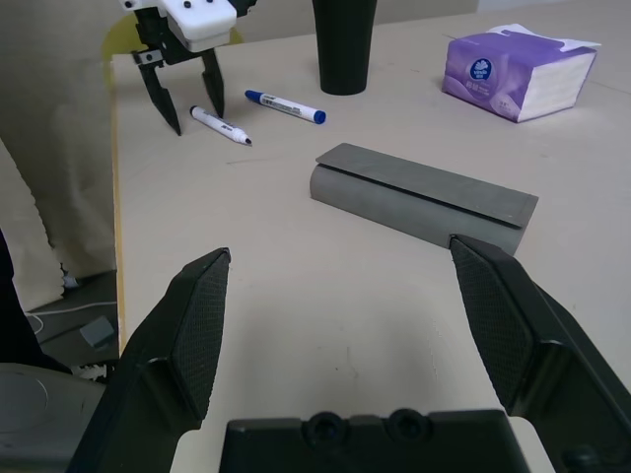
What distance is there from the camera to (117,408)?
6.9 centimetres

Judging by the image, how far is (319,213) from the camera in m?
0.309

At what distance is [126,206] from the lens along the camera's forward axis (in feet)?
1.062

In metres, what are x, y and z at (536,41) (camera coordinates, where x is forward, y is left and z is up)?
(0.410, -0.242, 0.208)

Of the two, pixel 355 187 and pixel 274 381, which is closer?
pixel 274 381

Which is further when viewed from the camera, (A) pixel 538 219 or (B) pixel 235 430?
(A) pixel 538 219

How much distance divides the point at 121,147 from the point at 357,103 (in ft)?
0.904

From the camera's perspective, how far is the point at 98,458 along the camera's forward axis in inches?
2.43

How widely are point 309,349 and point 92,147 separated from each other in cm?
110.3

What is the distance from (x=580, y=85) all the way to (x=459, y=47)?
5.41 inches

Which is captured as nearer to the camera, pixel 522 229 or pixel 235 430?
pixel 235 430

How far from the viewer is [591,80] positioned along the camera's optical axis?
1.667 feet

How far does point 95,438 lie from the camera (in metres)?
0.065

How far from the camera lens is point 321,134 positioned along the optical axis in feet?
1.368

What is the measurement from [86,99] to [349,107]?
0.851 metres

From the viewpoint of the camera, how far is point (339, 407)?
0.614ft

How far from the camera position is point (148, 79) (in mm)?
377

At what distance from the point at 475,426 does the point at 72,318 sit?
1383 mm

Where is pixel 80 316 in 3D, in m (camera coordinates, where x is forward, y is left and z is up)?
(1.198, 0.719, -0.252)

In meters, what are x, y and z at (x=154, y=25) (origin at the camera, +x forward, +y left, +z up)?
(0.356, 0.145, 0.196)

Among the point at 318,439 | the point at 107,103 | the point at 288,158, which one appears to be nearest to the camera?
the point at 318,439

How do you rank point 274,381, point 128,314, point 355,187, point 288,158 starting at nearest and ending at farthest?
point 274,381, point 128,314, point 355,187, point 288,158

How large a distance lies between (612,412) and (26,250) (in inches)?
53.21
